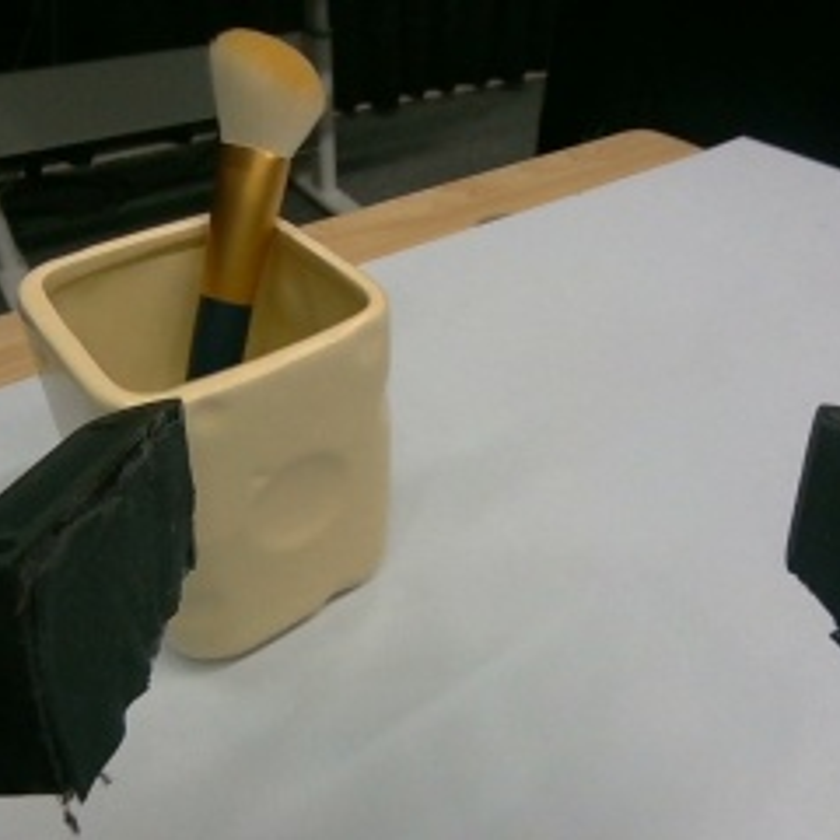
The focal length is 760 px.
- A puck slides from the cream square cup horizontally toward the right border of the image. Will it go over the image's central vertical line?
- Yes
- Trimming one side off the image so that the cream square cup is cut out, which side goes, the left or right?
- Left
